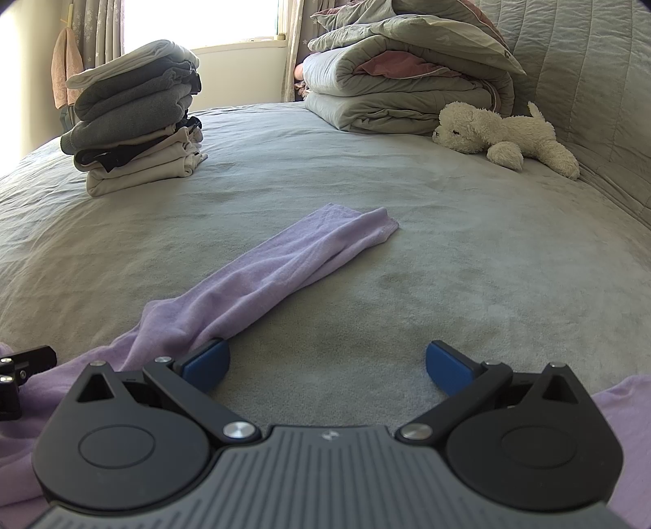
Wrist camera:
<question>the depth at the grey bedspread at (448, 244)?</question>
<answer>Roughly 23.5 cm</answer>
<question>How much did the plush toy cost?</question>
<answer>Can't tell from the photo</answer>
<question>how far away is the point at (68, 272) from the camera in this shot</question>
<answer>Roughly 18.4 cm</answer>
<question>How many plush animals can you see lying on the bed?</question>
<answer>Just one</answer>
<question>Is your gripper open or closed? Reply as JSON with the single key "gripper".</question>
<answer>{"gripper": "open"}</answer>
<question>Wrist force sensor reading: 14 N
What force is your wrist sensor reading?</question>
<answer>My wrist force sensor is reading 14 N.</answer>
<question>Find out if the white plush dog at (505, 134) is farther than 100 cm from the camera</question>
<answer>No</answer>
